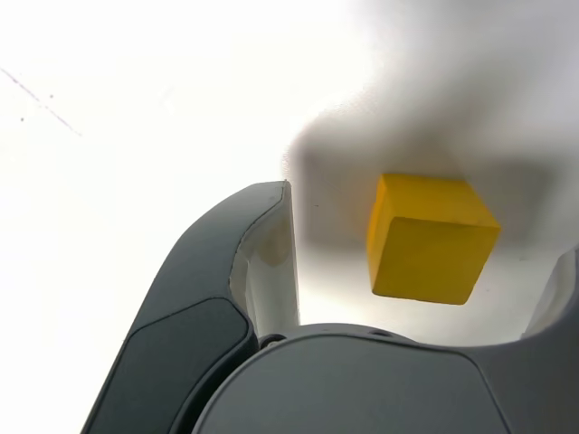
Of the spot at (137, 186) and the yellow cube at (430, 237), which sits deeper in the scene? spot at (137, 186)
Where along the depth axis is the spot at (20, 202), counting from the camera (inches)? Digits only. 7.9
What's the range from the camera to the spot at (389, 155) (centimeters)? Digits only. 15.9
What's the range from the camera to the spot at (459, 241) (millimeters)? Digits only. 133
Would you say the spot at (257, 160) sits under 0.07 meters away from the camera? no
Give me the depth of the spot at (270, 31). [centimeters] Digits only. 13.9
